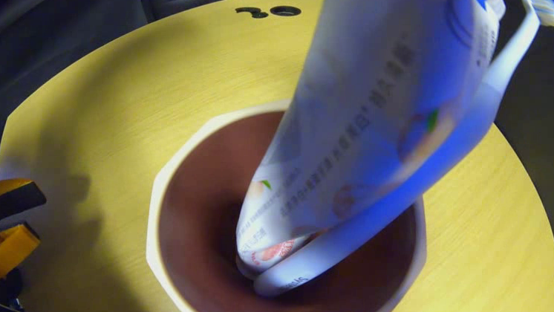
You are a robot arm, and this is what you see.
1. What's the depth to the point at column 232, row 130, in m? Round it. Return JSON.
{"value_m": 0.09}
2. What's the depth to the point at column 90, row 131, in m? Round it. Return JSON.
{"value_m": 0.26}
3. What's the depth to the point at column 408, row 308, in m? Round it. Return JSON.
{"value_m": 0.13}
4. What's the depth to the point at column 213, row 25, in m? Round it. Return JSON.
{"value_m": 0.34}
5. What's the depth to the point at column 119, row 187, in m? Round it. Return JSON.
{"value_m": 0.21}
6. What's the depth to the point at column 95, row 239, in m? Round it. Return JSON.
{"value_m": 0.18}
